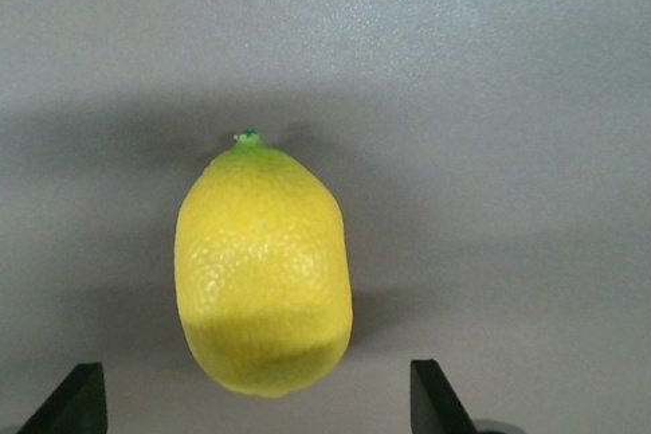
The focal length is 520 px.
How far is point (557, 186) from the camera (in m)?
0.20
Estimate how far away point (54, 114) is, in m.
0.20
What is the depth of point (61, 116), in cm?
20.0
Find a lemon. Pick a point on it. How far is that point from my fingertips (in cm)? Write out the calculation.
Where the fingertips would meet: pixel (258, 368), depth ≈ 16.4 cm
Lemon: pixel (265, 298), depth ≈ 15.3 cm
Forward = object depth - fingertip depth = 15.3 - 16.4 = -1.1 cm
Right of the fingertips ≈ 0.3 cm
Down from the fingertips ≈ -2.5 cm
Distance = √(forward² + right² + down²) = √((-1.1)² + 0.3² + (-2.5)²) = 2.7 cm
